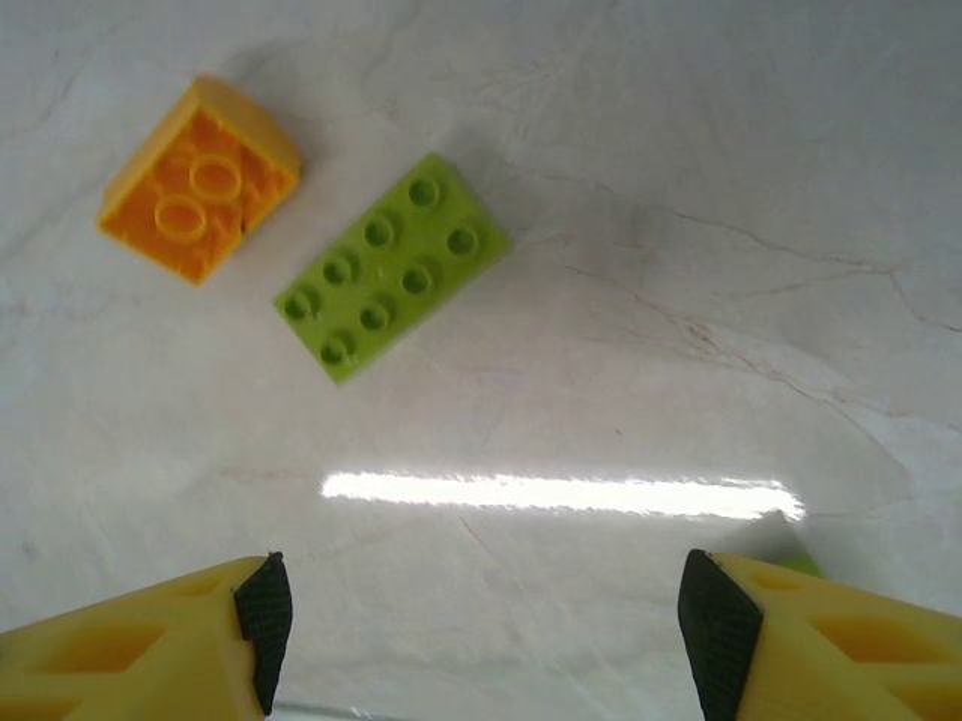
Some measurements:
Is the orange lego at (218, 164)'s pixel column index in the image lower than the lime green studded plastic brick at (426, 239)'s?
yes
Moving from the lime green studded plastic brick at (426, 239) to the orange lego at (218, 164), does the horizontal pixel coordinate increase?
no
